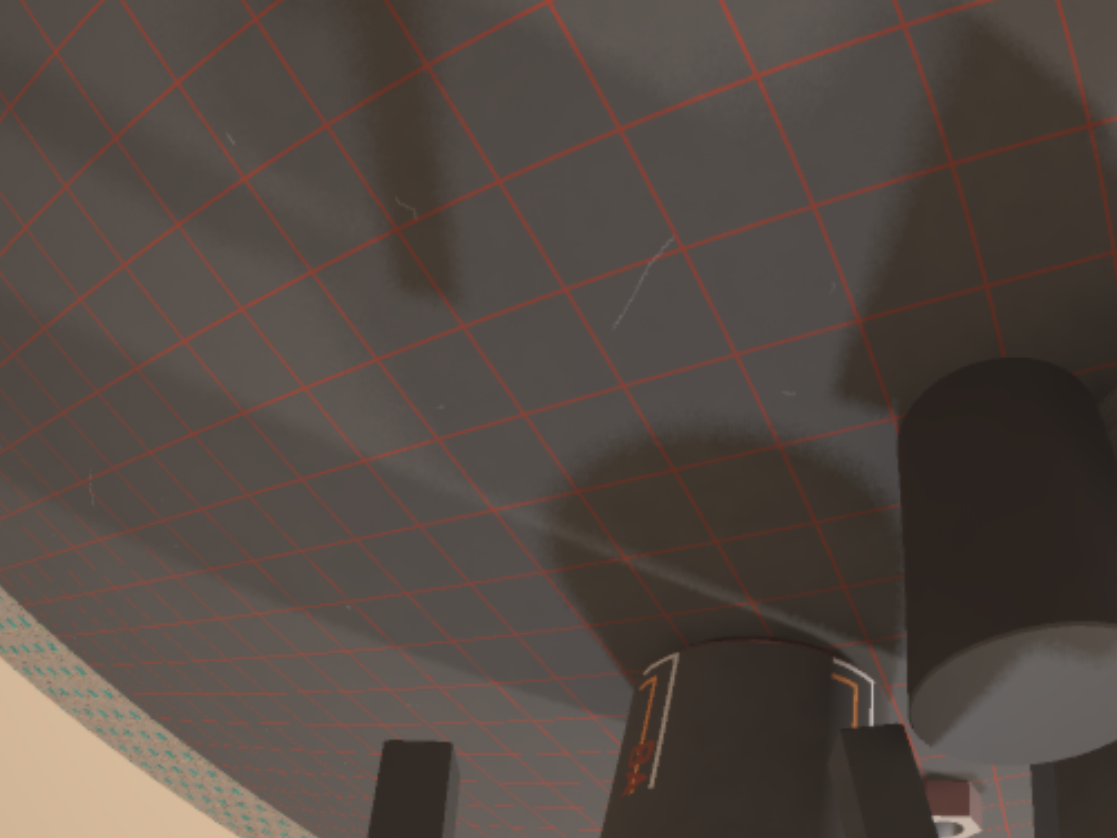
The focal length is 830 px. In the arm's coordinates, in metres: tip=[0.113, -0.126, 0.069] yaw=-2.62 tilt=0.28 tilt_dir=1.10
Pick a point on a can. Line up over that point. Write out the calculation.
Can: pixel (731, 814)
Going straight down, the gripper lands at: (697, 492)
Error right in the image ≈ 0.020 m
Error up in the image ≈ -0.046 m
Image right, in the arm's axes = (cos(yaw), sin(yaw)) = (cos(-2.62), sin(-2.62)) = (-0.867, -0.498)
Image up, in the arm's axes = (-sin(yaw), cos(yaw)) = (0.498, -0.867)
Move = error right × image right + error up × image up = 0.020 × (-0.867, -0.498) + (-0.046) × (0.498, -0.867) = (-0.040, 0.030) m
New position = tip + move = (0.113, -0.126) + (-0.040, 0.030) = (0.073, -0.096) m
Length of the move = √((-0.040)² + 0.030²) = 0.050 m
Lined up before the move (within 0.02 m)? 0.050 ≥ 0.02, so no
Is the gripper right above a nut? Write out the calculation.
Nut: pixel (955, 807)
Going straight down, the gripper lands at: (697, 492)
Error right in the image ≈ 0.101 m
Error up in the image ≈ -0.120 m
Image right, in the arm's axes = (cos(yaw), sin(yaw)) = (cos(-2.62), sin(-2.62)) = (-0.867, -0.498)
Image up, in the arm's axes = (-sin(yaw), cos(yaw)) = (0.498, -0.867)
Move = error right × image right + error up × image up = 0.101 × (-0.867, -0.498) + (-0.120) × (0.498, -0.867) = (-0.147, 0.054) m
New position = tip + move = (0.113, -0.126) + (-0.147, 0.054) = (-0.034, -0.072) m
Length of the move = √((-0.147)² + 0.054²) = 0.157 m
Lined up (within 0.02 m)? 0.157 ≥ 0.02, so no
